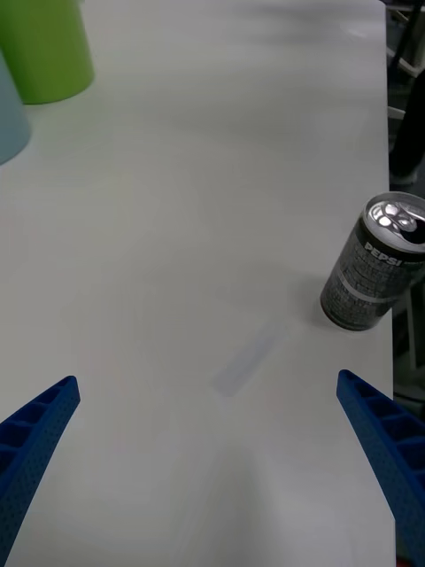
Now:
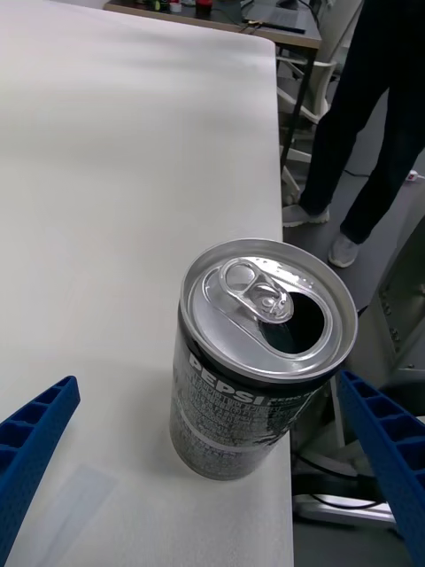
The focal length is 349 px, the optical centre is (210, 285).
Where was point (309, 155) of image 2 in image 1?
[403, 111]
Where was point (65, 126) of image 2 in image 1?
[217, 104]
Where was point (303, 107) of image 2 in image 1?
[402, 60]
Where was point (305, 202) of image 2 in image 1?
[392, 163]
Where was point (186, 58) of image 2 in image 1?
[302, 32]
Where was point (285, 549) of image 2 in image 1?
[388, 365]
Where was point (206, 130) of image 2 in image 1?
[326, 105]
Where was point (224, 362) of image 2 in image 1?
[387, 243]
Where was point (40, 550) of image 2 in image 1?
[261, 347]
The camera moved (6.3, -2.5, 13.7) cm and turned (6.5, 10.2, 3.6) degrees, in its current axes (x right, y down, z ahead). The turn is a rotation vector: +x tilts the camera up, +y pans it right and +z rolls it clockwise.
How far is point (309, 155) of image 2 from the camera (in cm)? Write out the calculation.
Same point in image 1: (403, 111)
Lens distortion: small
Corrected for the turn = (403, 111) rotated by (-6.5, -10.2, -3.6) degrees = (313, 160)
Disparity in y = 160 - 155 = 5 px, too small to triangulate
Depth by eye ≈ 187.9 cm
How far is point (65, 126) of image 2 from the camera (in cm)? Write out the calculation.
Same point in image 1: (217, 104)
Lens distortion: small
Corrected for the turn = (217, 104) rotated by (-6.5, -10.2, -3.6) degrees = (146, 151)
Disparity in x = 146 - 65 = 81 px
Pixels from centre = 146 - 210 = -64 px
Depth = (focal length * move right - pixels from centre * move ahead) / disparity = (349 * 6.3 - (-64) * 13.7) / 81 = (2198.7 - (-876.8)) / 81 = 3075.5 / 81 = 38.0 cm
